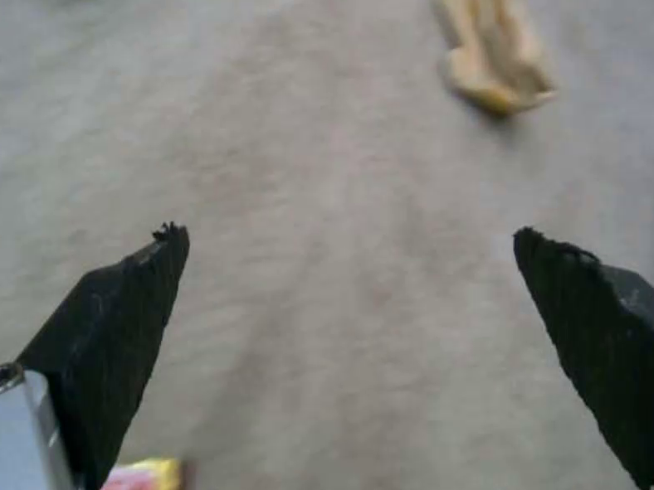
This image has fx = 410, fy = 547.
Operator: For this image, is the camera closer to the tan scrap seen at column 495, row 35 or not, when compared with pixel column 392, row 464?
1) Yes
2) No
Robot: 2
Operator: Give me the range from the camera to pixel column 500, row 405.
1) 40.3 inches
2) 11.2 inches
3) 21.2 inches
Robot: 2
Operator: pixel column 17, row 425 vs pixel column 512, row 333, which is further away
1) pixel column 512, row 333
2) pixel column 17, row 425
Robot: 1
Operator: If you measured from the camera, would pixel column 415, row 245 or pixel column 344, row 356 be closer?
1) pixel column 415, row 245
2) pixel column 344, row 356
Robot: 2
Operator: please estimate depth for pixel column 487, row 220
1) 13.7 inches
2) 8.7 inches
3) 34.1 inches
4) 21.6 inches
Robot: 1
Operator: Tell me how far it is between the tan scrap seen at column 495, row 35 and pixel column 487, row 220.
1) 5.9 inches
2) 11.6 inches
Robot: 1
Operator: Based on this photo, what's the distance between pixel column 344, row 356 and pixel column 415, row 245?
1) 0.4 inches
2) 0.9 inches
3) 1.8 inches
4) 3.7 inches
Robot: 4
